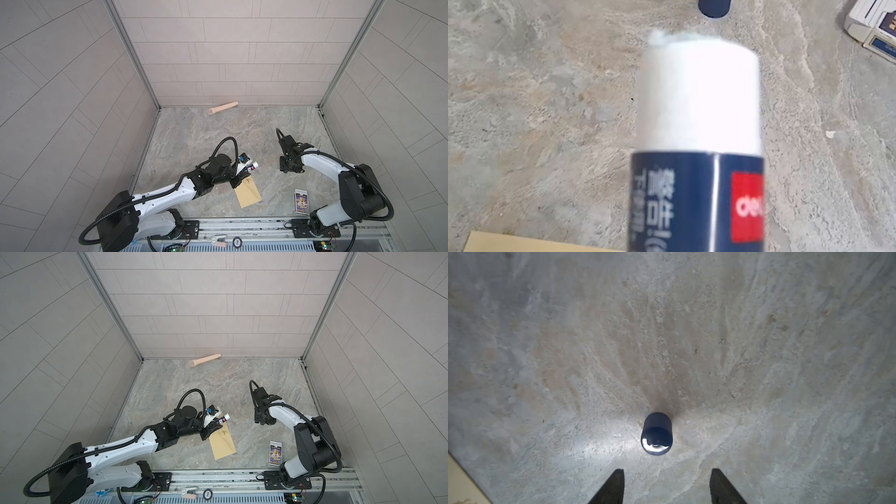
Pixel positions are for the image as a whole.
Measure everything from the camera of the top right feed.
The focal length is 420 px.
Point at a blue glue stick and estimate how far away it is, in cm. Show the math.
Pixel: (698, 232)
Opposite edges: (628, 229), (764, 239)
Size in pixels = √((764 − 628)² + (239 − 229)²) = 136 px
Physical size ≈ 2.3 cm
Depth = focal length × physical size ÷ size in pixels = 420 × 2.3 ÷ 136 = 7.1 cm
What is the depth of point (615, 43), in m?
0.321
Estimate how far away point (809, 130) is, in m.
0.290
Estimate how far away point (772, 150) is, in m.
0.281
